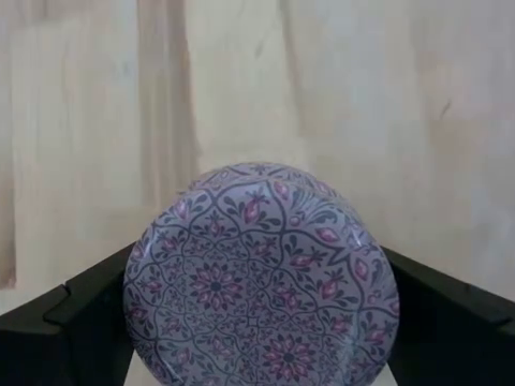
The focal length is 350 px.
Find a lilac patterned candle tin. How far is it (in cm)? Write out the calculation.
Pixel: (262, 300)
Endpoints: (126, 274), (392, 274)
Size in pixels = 392 - 126 = 266 px
Actual size ≈ 5.7 cm
Depth = focal length * actual size / size in pixels = 350 * 5.7 / 266 = 7.5 cm
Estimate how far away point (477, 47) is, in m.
0.137
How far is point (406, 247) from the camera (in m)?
0.133
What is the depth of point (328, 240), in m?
0.070
